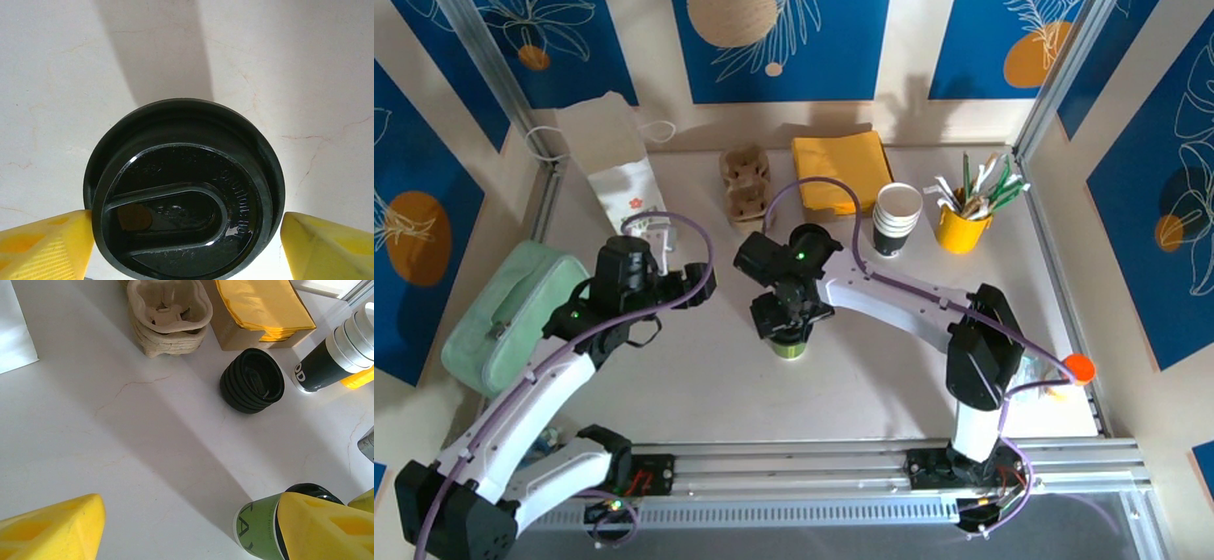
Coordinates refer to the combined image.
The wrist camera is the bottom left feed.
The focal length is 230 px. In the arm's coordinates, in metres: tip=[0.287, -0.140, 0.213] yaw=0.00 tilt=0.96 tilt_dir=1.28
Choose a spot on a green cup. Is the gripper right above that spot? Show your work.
Green cup: at (260, 525)
Going straight down, the gripper lands at: (125, 522)
Gap right in the picture ~ 0.127 m
Gap up in the picture ~ -0.006 m
Picture right, in the arm's axes = (cos(yaw), sin(yaw)) = (cos(0.00), sin(0.00)) = (1.000, 0.000)
Picture up, in the arm's axes = (-sin(yaw), cos(yaw)) = (0.000, 1.000)
Move = gap right * picture right + gap up * picture up = 0.127 * (1.000, 0.000) + (-0.006) * (0.000, 1.000) = (0.127, -0.006) m
Goal = tip + move = (0.287, -0.140) + (0.127, -0.006) = (0.414, -0.146) m
Distance to move = sqrt(0.127**2 + (-0.006)**2) = 0.127 m
Lined up (within 0.02 m)? 0.127 >= 0.02, so no
